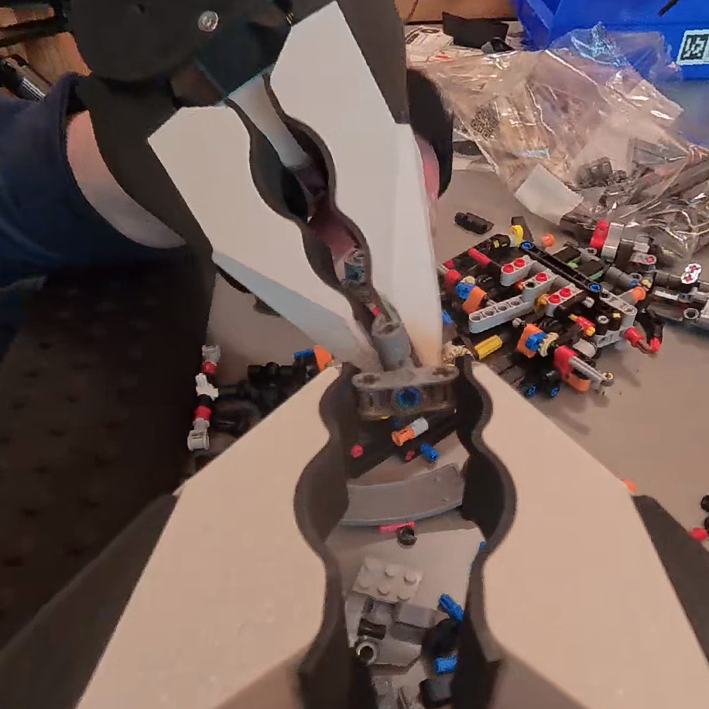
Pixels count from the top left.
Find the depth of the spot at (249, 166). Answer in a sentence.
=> I'd estimate 171 millimeters.
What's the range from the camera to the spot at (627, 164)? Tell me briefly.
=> Maybe 439 millimeters.
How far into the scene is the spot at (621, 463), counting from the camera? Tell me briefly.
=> Around 272 millimeters.
